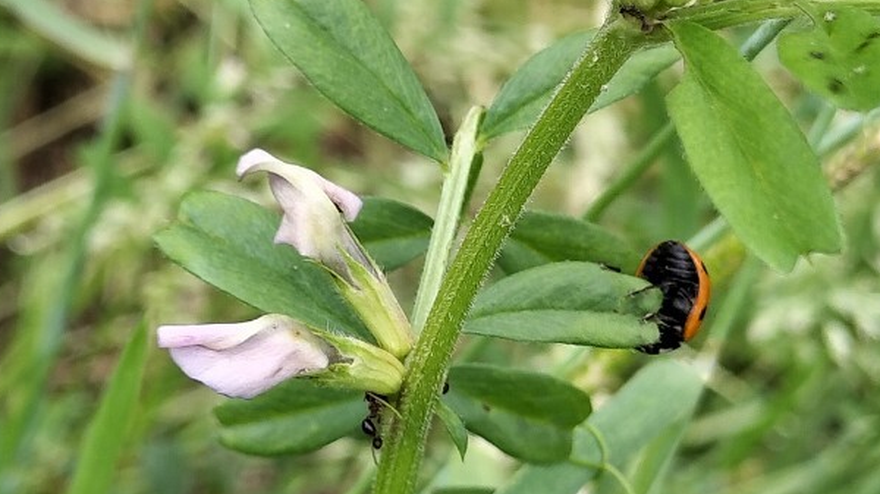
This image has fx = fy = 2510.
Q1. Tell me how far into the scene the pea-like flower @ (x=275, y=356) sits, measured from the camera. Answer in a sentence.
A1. The pea-like flower @ (x=275, y=356) appears at a camera distance of 16.9 centimeters.

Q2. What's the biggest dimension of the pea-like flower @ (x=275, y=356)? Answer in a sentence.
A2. In the real world, the longest dimension of the pea-like flower @ (x=275, y=356) is about 1.7 centimeters.

